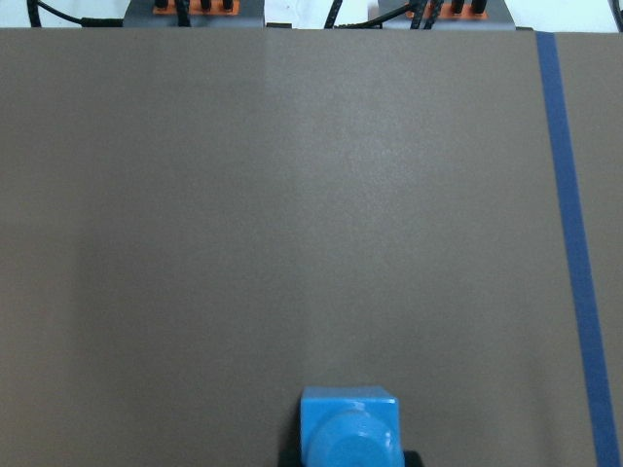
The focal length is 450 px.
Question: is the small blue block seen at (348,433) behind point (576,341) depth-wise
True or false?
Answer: False.

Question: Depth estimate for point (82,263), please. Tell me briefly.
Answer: The camera is 19.0cm from point (82,263).

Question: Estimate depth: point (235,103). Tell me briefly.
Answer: That's 21.3cm.

